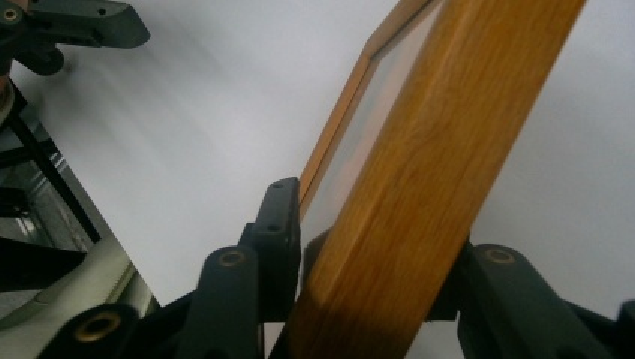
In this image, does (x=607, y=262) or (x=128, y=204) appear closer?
(x=607, y=262)

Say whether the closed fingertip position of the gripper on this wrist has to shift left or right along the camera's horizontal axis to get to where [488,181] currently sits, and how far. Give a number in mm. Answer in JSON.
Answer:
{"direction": "right", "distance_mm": 20}

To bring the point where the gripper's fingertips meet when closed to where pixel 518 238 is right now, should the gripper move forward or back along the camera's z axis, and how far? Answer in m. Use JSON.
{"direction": "forward", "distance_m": 0.037}

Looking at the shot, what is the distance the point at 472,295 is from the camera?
6.3 centimetres

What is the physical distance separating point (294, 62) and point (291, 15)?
0.03 metres

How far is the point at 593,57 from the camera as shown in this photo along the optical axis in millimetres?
150

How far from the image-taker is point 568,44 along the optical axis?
0.15m

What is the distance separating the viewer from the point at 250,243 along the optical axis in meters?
0.07

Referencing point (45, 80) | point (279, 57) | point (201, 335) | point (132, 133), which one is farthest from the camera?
point (45, 80)

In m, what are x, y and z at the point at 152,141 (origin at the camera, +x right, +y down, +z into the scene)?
(-0.111, -0.026, 0.219)

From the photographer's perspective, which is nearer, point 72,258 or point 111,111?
point 111,111

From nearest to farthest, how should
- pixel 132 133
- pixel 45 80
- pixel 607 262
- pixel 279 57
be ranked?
pixel 607 262, pixel 279 57, pixel 132 133, pixel 45 80

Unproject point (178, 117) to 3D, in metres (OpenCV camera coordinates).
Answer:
(-0.091, -0.041, 0.215)

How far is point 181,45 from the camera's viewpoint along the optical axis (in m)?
0.22

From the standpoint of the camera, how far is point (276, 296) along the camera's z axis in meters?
0.07

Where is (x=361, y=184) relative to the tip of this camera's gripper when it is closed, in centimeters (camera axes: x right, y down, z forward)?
(-0.1, -0.6, -5.5)

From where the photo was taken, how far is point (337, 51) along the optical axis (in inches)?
7.41

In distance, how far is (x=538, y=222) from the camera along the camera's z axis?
148 millimetres

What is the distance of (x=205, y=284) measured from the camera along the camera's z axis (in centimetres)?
6.1

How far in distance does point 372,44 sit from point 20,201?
135.9 centimetres

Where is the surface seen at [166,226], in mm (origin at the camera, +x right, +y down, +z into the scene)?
(-95, 30, 206)

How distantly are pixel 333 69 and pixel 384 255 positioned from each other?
0.15m

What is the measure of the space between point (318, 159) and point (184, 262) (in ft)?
0.35

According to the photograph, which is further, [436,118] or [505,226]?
[505,226]

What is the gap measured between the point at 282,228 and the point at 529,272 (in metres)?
0.05

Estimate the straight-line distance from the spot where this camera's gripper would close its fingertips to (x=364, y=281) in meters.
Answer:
0.06

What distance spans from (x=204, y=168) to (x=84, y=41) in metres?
0.09
